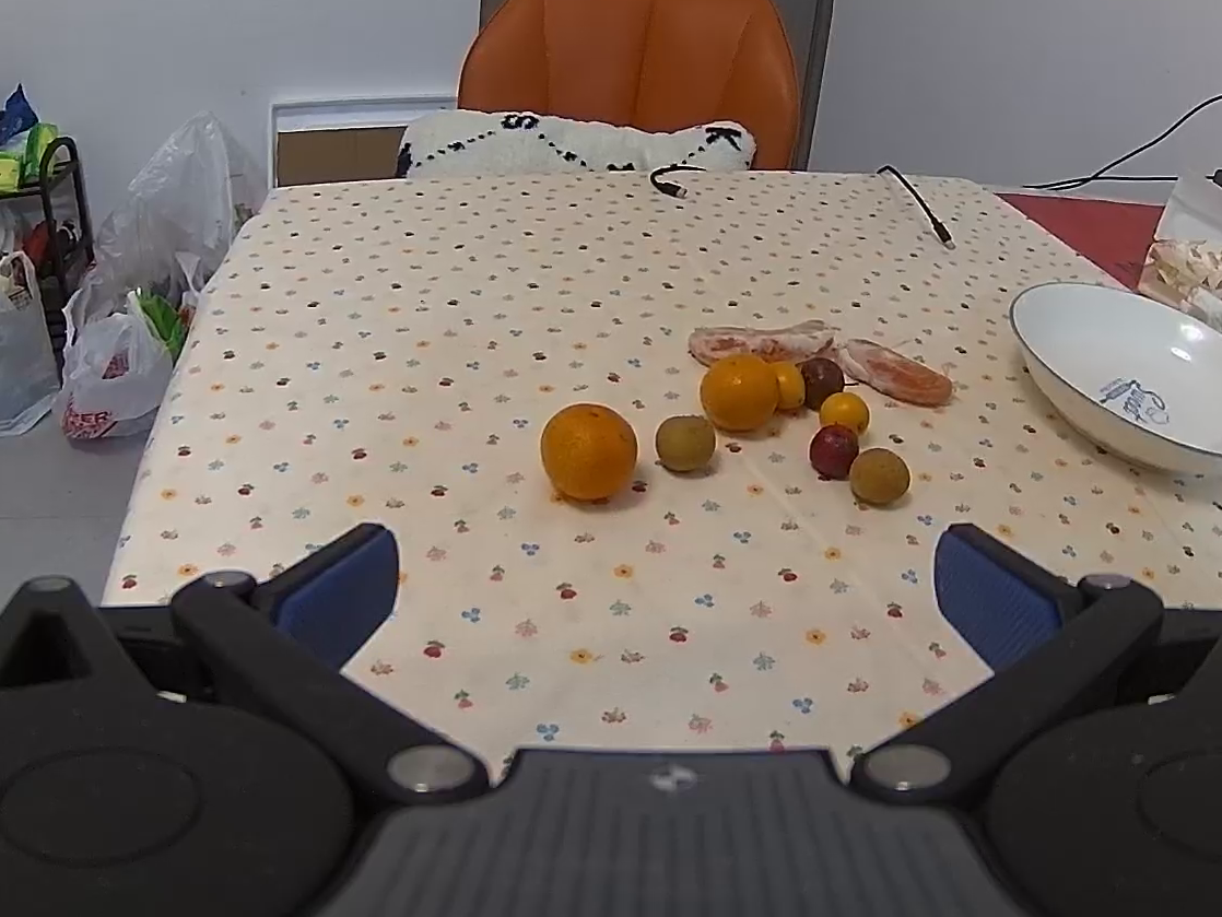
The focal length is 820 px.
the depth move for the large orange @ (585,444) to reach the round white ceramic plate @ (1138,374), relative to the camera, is farther
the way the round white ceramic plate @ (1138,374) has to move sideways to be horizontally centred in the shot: left.
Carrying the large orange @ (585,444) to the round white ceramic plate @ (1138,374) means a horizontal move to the right in the frame.
